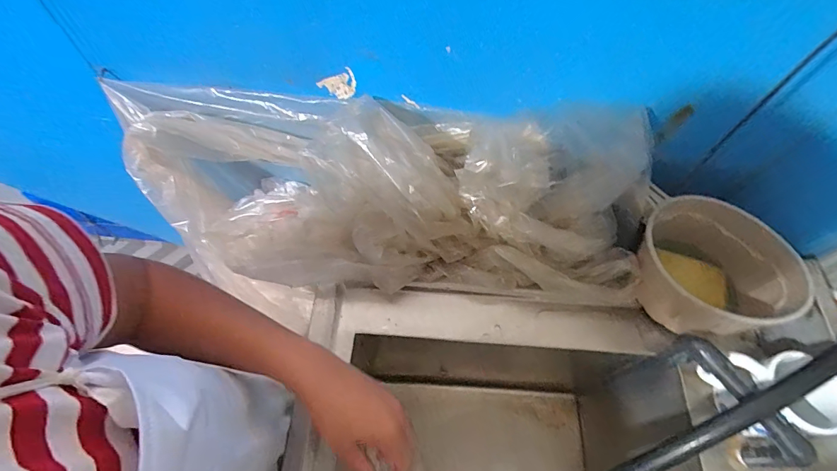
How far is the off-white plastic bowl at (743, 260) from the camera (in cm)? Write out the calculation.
Opposite edges: (635, 292), (814, 291)
Real size ~ 23.2 cm
Apparent size = sqrt((814 - 635)**2 + (292 - 291)**2) = 179 px
Focal length ~ 410 px
Depth = focal length * real size / apparent size = 410 * 23.2 / 179 = 53.1 cm
